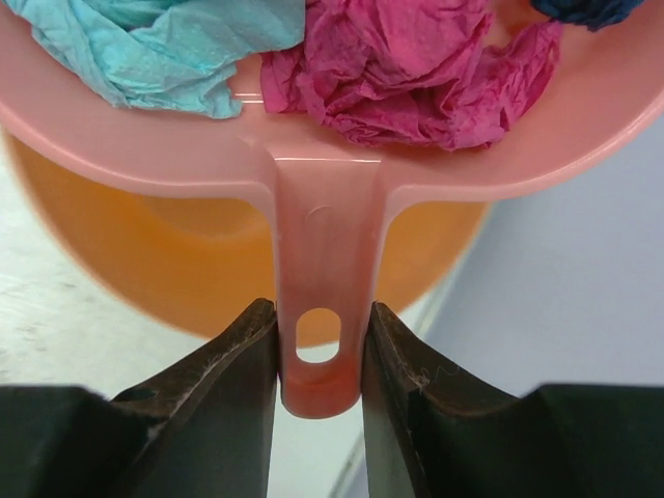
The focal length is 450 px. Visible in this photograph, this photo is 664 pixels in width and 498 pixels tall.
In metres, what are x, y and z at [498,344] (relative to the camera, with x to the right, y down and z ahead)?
(0.174, 0.100, 0.471)

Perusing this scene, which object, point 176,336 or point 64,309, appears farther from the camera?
point 176,336

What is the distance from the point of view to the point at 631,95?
91 mm

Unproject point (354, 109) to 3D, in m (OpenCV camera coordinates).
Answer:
(0.005, -0.029, 0.093)

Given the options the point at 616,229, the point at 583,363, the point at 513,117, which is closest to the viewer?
the point at 513,117

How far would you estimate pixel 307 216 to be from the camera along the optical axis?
10.3 centimetres

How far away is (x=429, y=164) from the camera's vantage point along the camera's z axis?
101 mm

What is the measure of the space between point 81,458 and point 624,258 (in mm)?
461

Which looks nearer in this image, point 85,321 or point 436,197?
point 436,197

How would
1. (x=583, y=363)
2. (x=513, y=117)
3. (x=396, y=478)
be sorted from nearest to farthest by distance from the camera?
(x=396, y=478), (x=513, y=117), (x=583, y=363)

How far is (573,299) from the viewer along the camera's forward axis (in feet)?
1.389

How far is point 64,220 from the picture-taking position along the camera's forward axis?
0.175m

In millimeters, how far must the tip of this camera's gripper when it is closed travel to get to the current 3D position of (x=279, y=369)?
30

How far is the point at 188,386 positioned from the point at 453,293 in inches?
20.45

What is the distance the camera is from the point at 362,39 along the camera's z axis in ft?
0.277

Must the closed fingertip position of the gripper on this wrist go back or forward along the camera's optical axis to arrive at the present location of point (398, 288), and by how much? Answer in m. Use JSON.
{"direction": "forward", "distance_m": 0.088}

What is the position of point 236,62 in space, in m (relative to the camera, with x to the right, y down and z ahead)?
(-0.022, -0.043, 0.104)

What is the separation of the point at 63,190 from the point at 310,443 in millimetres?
416

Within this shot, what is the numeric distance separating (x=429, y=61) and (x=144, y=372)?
16.71 inches

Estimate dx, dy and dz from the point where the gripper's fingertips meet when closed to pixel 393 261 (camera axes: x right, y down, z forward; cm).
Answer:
(3.8, -1.1, 9.6)

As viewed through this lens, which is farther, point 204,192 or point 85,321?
point 85,321

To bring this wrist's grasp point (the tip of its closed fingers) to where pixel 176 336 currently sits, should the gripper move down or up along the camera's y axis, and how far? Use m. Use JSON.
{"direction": "down", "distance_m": 0.067}

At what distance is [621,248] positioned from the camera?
0.405 m

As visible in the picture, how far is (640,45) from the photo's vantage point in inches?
3.64

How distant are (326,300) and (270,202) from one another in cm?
3.2

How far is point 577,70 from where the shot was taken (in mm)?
103

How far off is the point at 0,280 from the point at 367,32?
0.409 m
